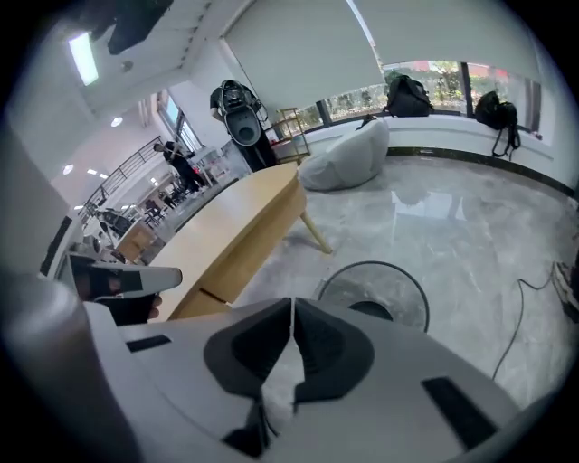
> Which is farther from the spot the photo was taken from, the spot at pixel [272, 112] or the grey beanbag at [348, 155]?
the spot at pixel [272, 112]
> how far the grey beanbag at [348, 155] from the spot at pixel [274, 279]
82.2 cm
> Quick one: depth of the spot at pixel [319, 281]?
57.2 cm
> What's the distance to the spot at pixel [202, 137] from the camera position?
260.6 cm
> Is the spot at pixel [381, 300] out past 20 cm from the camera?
yes
